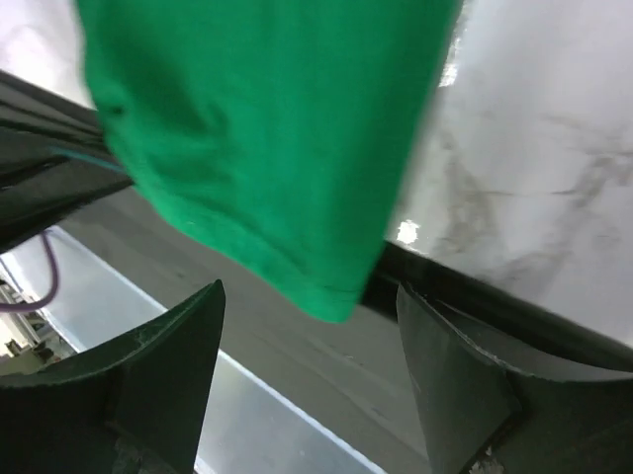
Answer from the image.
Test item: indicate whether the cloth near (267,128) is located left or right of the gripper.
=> Should be left.
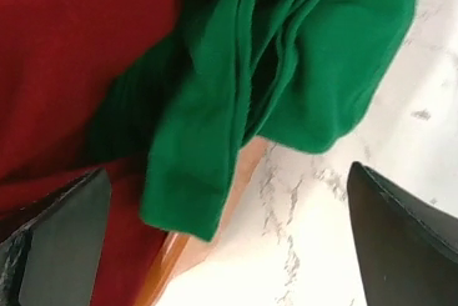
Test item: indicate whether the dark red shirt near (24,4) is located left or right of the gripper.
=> Should be left.
